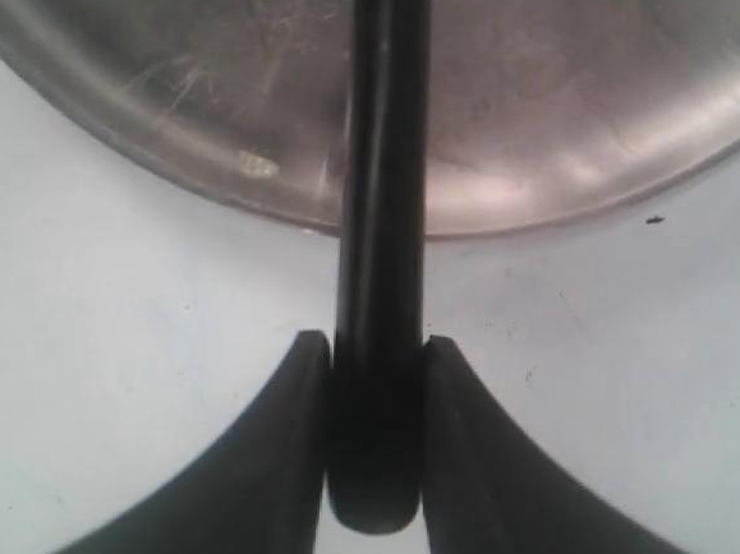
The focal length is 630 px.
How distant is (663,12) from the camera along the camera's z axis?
15.1cm

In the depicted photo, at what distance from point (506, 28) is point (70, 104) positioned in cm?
10.9

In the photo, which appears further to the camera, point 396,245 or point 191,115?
point 191,115

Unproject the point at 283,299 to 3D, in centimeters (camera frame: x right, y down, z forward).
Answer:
(-2.4, 0.6, 17.3)

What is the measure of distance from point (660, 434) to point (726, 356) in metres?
0.03

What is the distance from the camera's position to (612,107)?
156 mm

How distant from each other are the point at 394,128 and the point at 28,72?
97mm

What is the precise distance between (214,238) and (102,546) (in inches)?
4.41

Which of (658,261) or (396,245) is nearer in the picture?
(396,245)

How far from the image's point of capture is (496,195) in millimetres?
159

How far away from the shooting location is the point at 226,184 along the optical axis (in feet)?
0.52

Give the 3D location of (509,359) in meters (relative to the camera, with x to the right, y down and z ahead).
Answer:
(0.039, 0.023, 0.177)

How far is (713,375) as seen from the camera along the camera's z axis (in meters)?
0.18

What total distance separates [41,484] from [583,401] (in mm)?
156

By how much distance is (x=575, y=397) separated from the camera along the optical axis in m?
0.18

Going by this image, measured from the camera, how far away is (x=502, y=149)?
15.8cm

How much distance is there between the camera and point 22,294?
0.569 ft

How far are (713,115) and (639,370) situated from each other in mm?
71

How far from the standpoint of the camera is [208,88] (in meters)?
0.15

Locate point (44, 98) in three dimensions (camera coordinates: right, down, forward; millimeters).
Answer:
(-81, -45, 158)

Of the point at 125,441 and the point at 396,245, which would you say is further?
the point at 125,441
